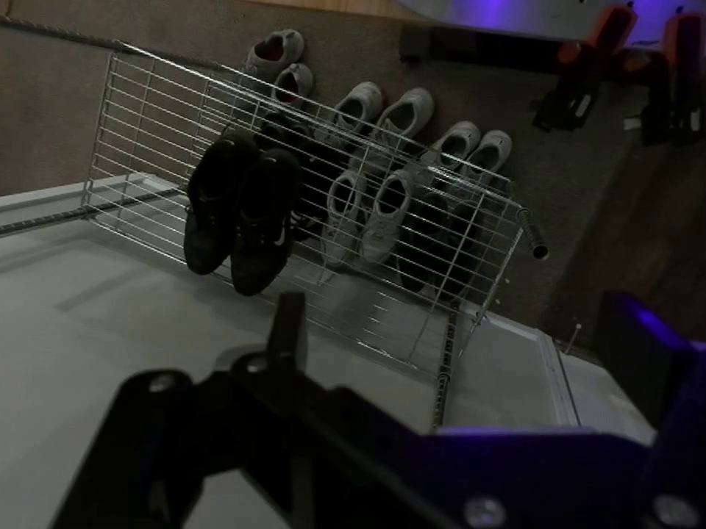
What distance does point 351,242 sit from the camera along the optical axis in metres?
1.575

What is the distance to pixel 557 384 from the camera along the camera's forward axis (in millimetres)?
1391

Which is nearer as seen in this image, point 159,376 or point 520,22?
point 159,376

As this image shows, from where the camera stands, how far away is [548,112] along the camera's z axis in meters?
0.513

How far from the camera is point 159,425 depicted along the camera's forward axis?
9.5 cm

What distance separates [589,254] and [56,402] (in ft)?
4.691

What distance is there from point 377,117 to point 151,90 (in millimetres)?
707

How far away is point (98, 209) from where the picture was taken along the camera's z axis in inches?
54.13

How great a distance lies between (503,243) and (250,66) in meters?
0.912

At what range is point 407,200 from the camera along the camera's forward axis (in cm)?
145.0

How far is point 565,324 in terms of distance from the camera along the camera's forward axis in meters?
1.689

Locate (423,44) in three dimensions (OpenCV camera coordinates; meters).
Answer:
(0.201, -0.624, 1.529)

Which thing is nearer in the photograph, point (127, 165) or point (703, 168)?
point (703, 168)

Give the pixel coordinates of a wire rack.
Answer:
(134, 128)

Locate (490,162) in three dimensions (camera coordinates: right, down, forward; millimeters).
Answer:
(387, -287, 1516)

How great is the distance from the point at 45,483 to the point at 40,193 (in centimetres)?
98.3

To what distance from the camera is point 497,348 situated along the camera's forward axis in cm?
148.8

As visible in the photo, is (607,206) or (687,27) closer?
(687,27)
